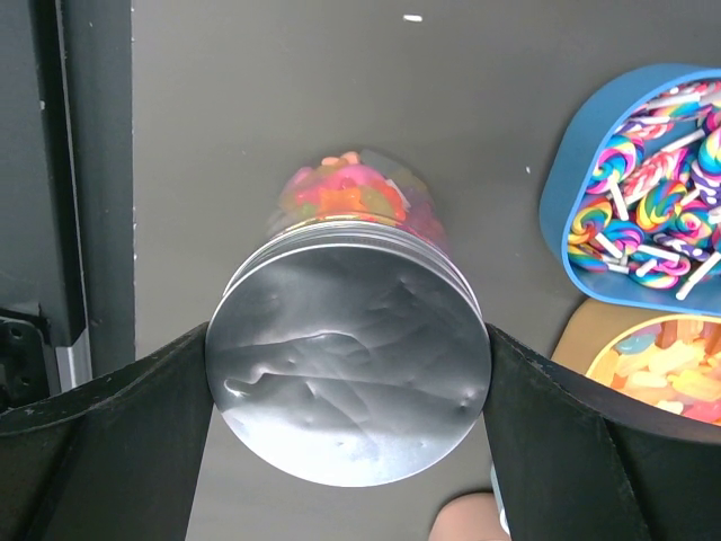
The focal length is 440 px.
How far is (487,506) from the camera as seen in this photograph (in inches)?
13.21

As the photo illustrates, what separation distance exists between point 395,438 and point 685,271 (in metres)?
0.177

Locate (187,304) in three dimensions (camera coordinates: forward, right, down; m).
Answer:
(0.265, -0.104, 0.018)

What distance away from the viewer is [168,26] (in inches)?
7.53

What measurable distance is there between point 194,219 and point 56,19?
0.105 m

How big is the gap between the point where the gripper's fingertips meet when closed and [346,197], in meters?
0.051

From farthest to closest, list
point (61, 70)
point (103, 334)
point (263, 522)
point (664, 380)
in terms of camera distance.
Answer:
point (263, 522) → point (103, 334) → point (664, 380) → point (61, 70)

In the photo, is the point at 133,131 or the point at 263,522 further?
the point at 263,522

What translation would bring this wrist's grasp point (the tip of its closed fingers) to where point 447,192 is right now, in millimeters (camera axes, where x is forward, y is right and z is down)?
(77, 48, -62)

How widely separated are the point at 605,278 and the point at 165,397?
0.205 meters

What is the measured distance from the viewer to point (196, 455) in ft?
0.394

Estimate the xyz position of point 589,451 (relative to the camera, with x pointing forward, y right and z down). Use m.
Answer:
(0.076, 0.040, 0.031)

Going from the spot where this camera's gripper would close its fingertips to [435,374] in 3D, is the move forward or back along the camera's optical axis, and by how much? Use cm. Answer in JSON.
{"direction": "back", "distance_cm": 2.7}

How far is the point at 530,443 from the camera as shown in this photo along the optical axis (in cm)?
10.1

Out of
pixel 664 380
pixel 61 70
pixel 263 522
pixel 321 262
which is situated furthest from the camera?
pixel 263 522

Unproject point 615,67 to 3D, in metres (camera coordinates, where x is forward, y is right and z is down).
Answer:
(0.195, 0.114, -0.093)

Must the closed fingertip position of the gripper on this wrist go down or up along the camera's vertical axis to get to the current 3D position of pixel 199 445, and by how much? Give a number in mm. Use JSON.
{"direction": "down", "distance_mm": 28}

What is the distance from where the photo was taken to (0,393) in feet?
0.944

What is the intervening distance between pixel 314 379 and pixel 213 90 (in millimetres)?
151

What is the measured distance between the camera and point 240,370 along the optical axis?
124mm

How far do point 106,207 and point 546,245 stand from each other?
24.2 cm

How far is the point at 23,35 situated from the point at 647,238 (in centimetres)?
30.8

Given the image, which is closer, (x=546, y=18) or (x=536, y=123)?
(x=546, y=18)

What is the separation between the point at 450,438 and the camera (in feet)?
0.423

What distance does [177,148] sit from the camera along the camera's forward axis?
218 millimetres

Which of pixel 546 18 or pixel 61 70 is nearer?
pixel 546 18

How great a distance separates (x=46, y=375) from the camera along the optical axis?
0.287 meters
